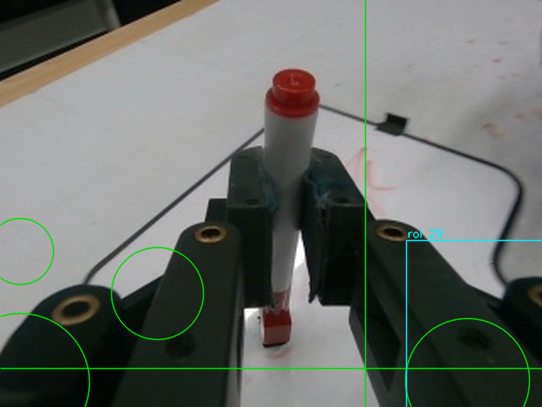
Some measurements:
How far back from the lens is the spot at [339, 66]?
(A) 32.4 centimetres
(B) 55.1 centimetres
A
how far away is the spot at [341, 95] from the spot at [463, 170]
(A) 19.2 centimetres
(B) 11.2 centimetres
B
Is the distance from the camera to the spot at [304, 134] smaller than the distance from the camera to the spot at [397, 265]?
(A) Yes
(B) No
B
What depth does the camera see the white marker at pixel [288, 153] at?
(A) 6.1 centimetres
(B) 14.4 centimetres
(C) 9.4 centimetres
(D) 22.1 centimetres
C
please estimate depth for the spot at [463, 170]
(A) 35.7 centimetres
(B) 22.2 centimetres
B
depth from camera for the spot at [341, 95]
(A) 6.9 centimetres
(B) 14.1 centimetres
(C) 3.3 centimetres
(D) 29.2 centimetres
D
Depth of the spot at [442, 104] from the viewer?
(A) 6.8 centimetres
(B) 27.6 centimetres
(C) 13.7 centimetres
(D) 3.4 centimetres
B
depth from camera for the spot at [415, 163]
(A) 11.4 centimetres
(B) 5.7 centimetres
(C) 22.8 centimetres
C
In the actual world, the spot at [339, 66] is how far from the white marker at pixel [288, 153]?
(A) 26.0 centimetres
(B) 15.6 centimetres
A
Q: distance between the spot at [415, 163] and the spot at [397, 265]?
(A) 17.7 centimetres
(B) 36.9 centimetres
A
